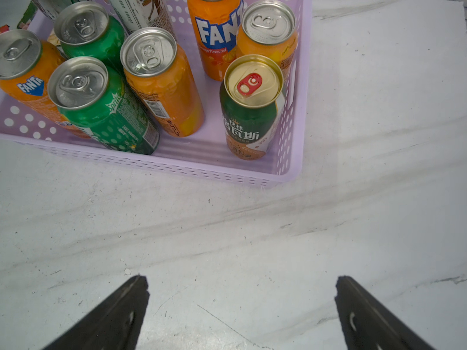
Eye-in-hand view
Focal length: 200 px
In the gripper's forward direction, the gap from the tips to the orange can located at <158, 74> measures 14.0 cm.
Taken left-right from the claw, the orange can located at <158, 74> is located 8.0 cm left.
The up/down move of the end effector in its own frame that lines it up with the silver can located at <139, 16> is 13.6 cm up.
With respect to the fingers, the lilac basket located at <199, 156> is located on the left.
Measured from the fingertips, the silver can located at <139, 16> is 26.5 cm away.
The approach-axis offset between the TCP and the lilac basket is 20.2 cm.
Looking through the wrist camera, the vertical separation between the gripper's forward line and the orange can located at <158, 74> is 8.4 cm up.
